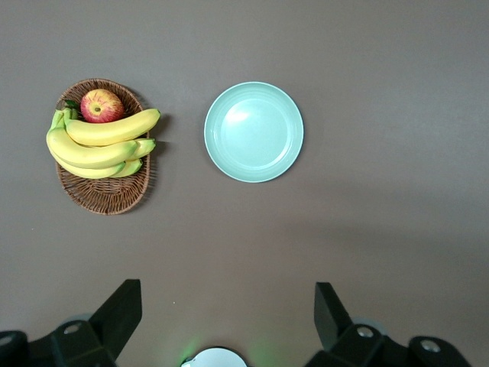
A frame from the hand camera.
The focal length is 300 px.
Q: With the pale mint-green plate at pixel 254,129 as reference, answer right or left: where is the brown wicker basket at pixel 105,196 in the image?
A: left
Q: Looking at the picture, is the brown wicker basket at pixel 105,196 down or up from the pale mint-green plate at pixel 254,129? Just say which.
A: down
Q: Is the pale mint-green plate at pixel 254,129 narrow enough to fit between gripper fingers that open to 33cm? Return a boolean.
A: True
